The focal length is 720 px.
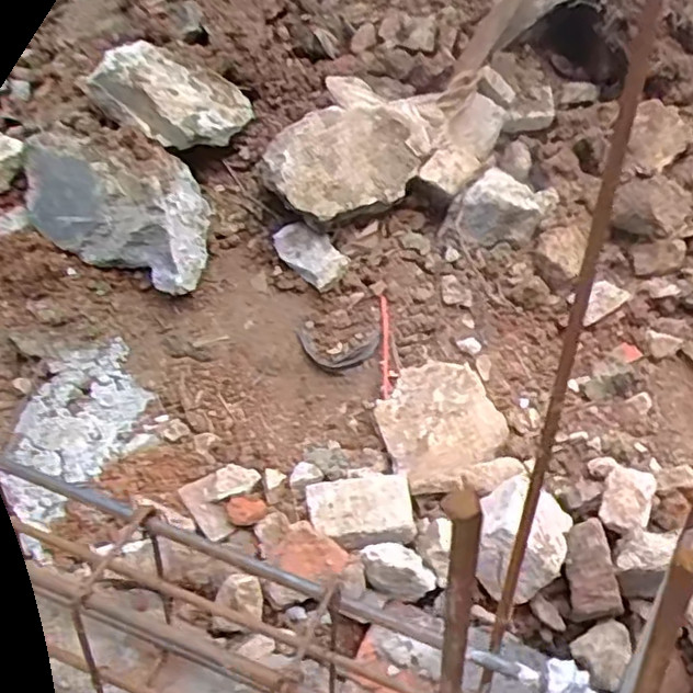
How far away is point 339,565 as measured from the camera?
697 mm

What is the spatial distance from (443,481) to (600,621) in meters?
0.20

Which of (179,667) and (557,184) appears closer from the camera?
(179,667)

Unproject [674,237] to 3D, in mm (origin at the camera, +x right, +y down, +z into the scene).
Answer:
(410, -136, 893)

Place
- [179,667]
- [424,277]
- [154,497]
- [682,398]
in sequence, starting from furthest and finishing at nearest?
[424,277] → [682,398] → [154,497] → [179,667]

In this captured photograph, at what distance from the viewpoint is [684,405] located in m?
0.84

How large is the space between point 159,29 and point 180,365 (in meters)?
0.43

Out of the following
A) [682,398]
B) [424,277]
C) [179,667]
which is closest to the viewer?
[179,667]

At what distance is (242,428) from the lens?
84.4 centimetres

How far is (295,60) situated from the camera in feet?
3.30

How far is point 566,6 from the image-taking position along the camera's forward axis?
1.02 m

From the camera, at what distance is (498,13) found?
99.9 cm

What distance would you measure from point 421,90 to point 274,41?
212 mm

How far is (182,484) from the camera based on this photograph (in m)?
0.79

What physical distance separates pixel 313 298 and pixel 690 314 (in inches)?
18.70

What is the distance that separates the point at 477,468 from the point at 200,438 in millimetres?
317

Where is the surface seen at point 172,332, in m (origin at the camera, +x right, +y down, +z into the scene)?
(-0.215, -0.017, 0.887)

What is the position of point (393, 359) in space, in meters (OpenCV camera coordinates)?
(0.058, 0.016, 0.887)

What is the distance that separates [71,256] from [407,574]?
0.55 metres

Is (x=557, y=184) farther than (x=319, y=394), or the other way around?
(x=557, y=184)

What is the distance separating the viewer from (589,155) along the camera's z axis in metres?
0.99

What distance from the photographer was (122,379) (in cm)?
86.2

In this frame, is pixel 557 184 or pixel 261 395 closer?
pixel 261 395
